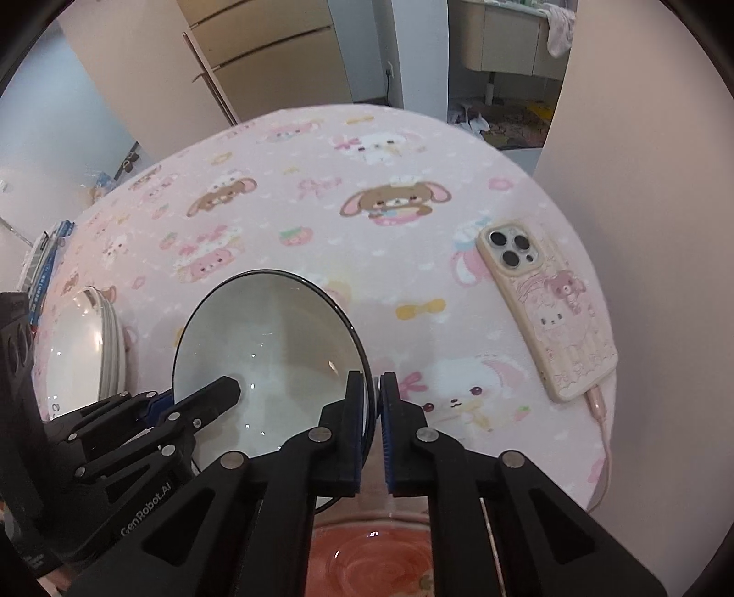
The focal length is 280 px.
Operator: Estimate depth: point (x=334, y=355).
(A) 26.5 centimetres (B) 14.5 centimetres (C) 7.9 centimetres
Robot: B
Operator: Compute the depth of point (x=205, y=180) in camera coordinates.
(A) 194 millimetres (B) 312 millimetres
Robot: B
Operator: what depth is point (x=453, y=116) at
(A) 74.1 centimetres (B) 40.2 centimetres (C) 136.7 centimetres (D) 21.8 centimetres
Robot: C
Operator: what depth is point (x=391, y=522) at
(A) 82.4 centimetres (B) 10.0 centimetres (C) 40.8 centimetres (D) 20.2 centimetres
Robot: B
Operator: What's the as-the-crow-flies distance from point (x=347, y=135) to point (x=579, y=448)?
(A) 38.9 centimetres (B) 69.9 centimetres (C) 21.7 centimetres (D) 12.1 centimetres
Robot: A
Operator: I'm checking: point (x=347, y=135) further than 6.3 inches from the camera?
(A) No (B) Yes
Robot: B
